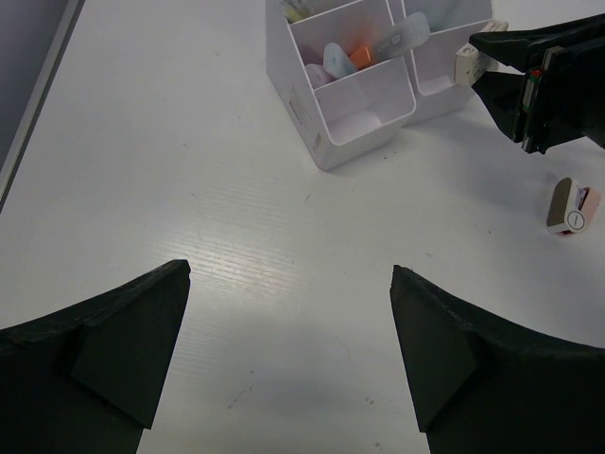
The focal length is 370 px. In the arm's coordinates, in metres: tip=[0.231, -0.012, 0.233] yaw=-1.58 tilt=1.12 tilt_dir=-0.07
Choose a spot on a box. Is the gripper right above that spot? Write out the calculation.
Box: pixel (465, 64)
Going straight down, the gripper lands at: (267, 299)
Offset right in the picture ≈ 0.159 m
Offset up in the picture ≈ 0.193 m
Picture right, in the arm's axes = (cos(yaw), sin(yaw)) = (cos(-1.58), sin(-1.58)) = (-0.009, -1.000)
Picture up, in the arm's axes = (-sin(yaw), cos(yaw)) = (1.000, -0.009)
Move = offset right × picture right + offset up × picture up = 0.159 × (-0.009, -1.000) + 0.193 × (1.000, -0.009) = (0.192, -0.161) m
Goal = tip + move = (0.231, -0.012) + (0.192, -0.161) = (0.423, -0.173) m
Distance to move = √(0.192² + (-0.161)²) = 0.251 m
Lined up (within 0.02 m)? 0.251 ≥ 0.02, so no
